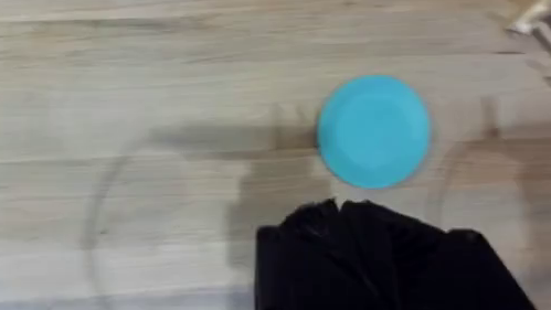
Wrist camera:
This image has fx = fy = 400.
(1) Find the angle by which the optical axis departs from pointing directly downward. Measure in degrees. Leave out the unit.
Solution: 7
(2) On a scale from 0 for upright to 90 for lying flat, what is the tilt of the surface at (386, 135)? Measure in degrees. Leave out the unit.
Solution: 88
